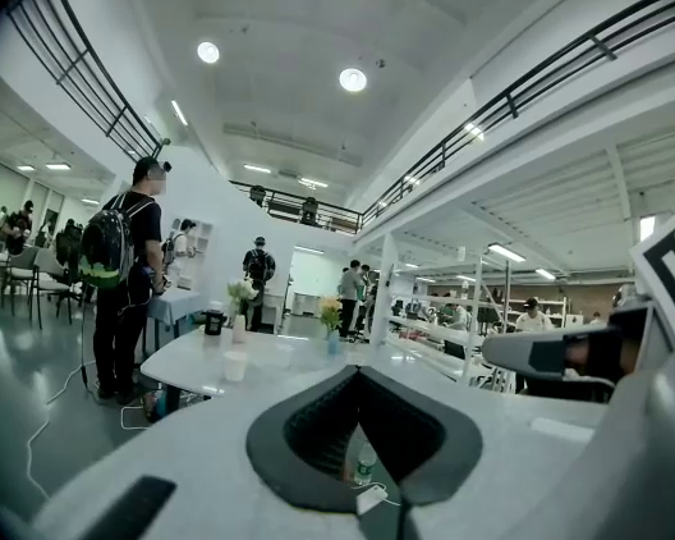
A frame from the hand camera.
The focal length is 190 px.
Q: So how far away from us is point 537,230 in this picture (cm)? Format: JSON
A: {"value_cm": 244}
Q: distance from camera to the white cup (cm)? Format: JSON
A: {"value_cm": 52}
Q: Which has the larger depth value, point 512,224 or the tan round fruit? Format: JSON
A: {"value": null}
